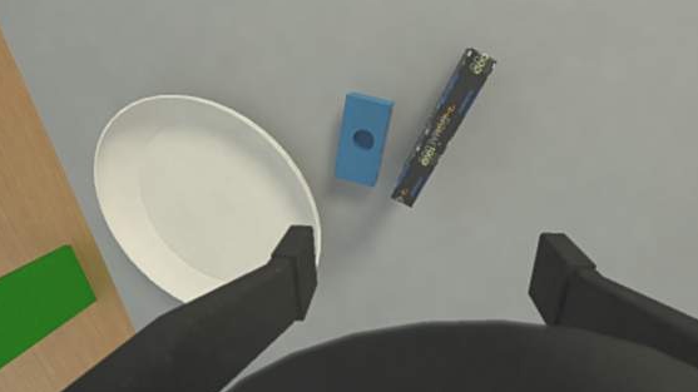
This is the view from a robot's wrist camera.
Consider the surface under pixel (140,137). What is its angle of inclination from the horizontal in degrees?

28

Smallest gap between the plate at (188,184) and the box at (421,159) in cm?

7.5

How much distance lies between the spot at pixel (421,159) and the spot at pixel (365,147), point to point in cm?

7.6

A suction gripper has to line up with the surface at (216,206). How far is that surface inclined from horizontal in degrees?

0

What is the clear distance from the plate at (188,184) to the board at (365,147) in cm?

2.2

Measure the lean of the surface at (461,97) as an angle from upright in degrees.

90

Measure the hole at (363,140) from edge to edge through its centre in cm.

1.6

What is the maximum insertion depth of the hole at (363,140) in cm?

0.7

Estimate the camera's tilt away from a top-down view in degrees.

29

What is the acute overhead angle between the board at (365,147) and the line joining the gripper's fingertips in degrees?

79

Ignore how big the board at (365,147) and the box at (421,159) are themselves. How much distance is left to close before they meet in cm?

1.8

